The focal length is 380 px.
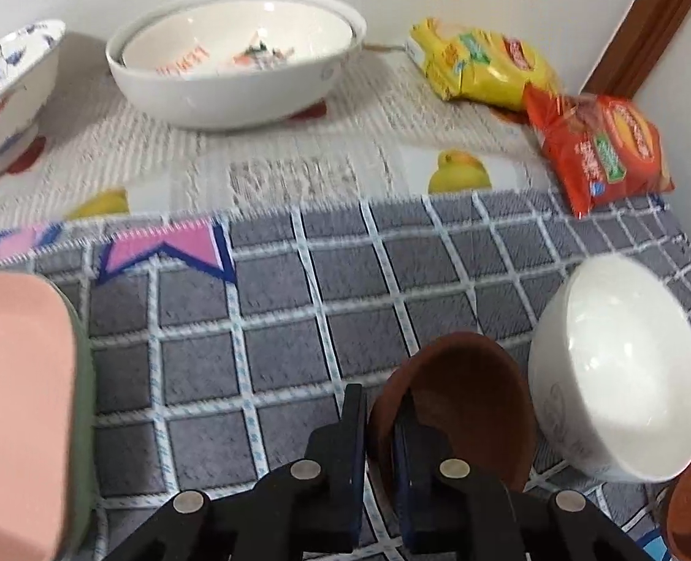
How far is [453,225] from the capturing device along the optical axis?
227 mm

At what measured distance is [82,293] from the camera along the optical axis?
167 mm

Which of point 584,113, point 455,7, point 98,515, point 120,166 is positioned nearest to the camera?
point 98,515

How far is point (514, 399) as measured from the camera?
117 mm

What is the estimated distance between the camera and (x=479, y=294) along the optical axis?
206 millimetres

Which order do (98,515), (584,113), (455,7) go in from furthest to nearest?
(455,7) > (584,113) > (98,515)

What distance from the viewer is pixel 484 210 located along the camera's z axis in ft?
0.781

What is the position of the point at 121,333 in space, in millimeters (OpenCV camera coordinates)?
(-113, 25, 164)

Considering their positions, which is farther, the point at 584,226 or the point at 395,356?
the point at 584,226

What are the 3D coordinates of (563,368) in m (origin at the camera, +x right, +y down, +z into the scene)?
(0.087, 0.035, 0.131)

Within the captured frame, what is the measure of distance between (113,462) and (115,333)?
63 mm

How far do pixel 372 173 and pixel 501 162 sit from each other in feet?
0.369

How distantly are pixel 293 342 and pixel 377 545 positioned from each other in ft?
0.332

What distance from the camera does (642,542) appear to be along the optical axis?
0.433 ft

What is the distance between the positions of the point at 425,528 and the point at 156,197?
21.4cm

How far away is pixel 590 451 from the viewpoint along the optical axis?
118 mm

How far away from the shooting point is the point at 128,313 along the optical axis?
16.9 cm

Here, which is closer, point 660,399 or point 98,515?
point 98,515

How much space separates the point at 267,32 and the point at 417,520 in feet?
1.212

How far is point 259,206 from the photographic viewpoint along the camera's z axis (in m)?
0.212

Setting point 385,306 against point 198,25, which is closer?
point 385,306

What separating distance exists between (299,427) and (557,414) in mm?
113

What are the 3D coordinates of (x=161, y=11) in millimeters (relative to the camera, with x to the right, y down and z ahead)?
(-165, -235, 238)
